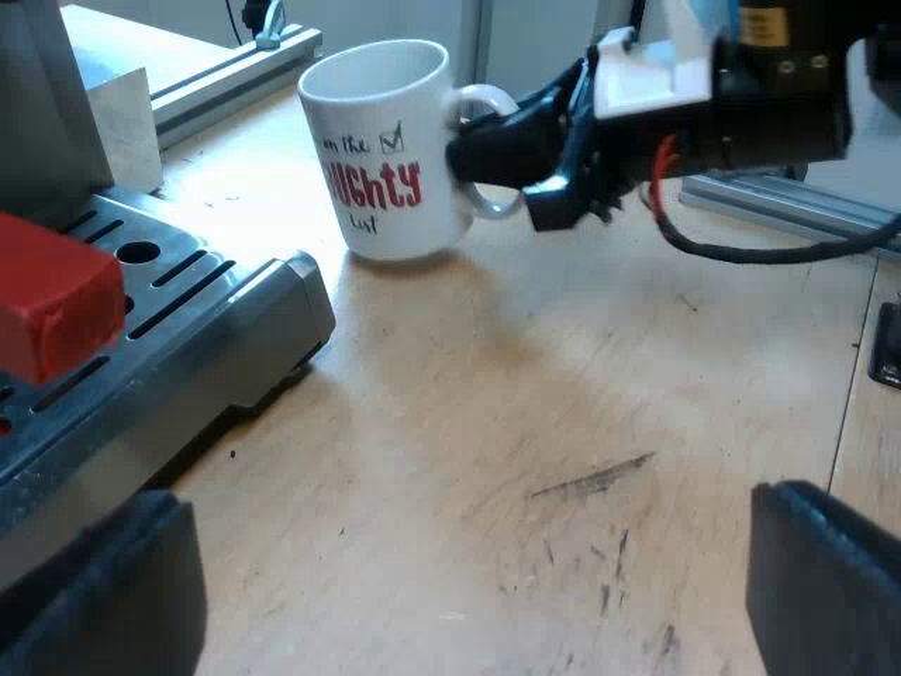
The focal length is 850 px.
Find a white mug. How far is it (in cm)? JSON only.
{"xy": [380, 102], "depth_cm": 41.0}
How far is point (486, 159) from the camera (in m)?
0.43
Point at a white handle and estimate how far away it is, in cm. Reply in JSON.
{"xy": [486, 95], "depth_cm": 42.8}
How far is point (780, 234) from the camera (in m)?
0.57
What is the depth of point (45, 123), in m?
0.39
